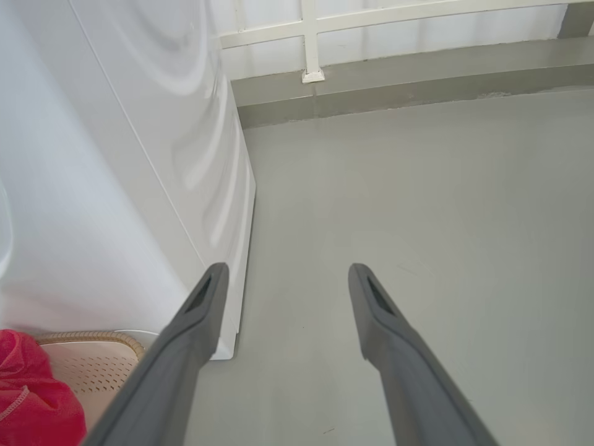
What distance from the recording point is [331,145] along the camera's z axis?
785 mm

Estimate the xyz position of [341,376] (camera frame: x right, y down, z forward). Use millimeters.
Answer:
(58, 202, 402)

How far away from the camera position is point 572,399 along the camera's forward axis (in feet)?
1.157

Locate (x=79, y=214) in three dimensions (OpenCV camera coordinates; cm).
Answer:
(-16.3, -0.7, 21.5)

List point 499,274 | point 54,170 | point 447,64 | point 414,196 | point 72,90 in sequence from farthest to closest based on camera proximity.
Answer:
point 447,64
point 414,196
point 499,274
point 54,170
point 72,90

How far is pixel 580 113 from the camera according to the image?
2.383 ft

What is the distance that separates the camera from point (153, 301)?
305 mm

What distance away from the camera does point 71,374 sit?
38.0 cm

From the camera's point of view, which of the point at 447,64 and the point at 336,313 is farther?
the point at 447,64

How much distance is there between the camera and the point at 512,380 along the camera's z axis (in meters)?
0.376

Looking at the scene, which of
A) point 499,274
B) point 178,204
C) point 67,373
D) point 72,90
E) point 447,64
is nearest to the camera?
point 72,90

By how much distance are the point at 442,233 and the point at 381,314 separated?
51.2 centimetres

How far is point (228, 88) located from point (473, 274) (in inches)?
19.66

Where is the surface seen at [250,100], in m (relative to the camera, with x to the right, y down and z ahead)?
(-0.141, -0.366, 0.894)

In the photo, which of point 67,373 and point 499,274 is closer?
point 67,373

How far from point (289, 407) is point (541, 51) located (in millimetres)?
1115

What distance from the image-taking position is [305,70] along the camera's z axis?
889 mm

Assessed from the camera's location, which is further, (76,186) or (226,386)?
(226,386)

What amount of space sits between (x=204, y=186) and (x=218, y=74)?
207 millimetres

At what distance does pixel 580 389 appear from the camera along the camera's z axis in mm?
359

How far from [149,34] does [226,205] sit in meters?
0.238

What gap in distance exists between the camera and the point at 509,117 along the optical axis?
2.478ft

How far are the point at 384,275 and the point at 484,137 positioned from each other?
456 millimetres
